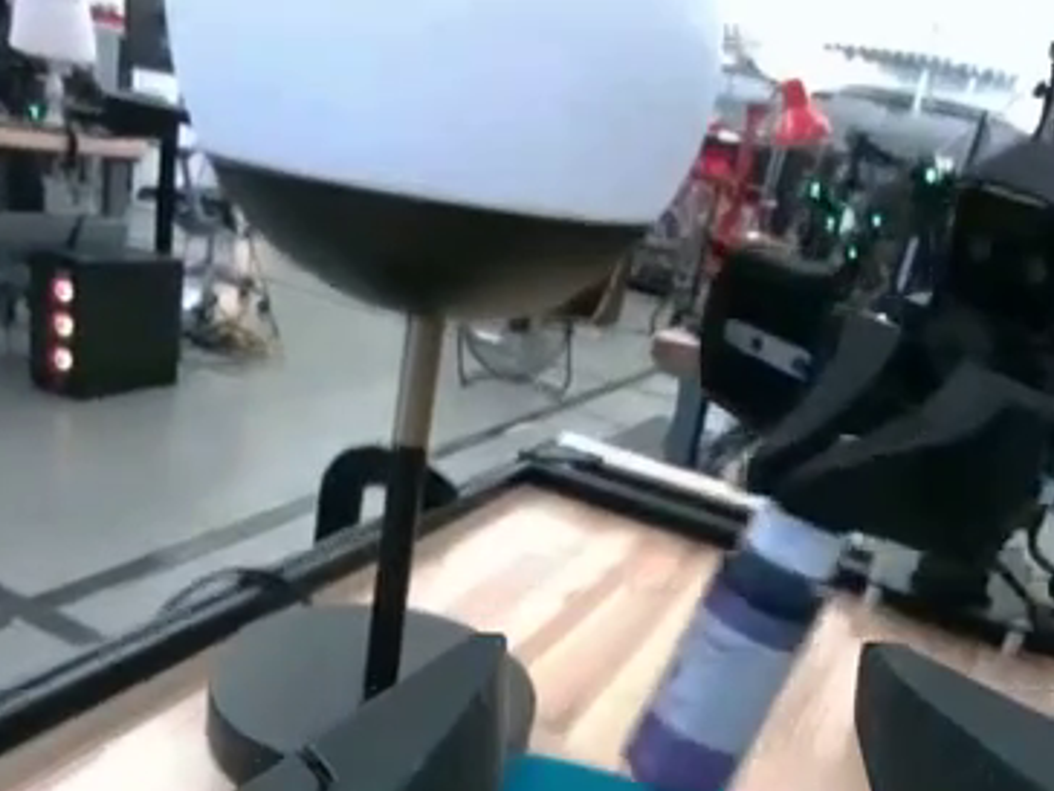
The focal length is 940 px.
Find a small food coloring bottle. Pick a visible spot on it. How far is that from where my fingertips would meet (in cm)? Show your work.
Where the fingertips would meet: pixel (701, 689), depth ≈ 11.0 cm
Small food coloring bottle: pixel (716, 667), depth ≈ 27.4 cm
Forward = object depth - fingertip depth = 27.4 - 11.0 = 16.4 cm
Right of the fingertips ≈ 2.0 cm
Down from the fingertips ≈ 2.3 cm
Total distance = √(forward² + right² + down²) = √(16.4² + 2.0² + 2.3²) = 16.7 cm
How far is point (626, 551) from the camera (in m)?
0.745
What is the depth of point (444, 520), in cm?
71.1
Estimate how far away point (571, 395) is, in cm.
484.1
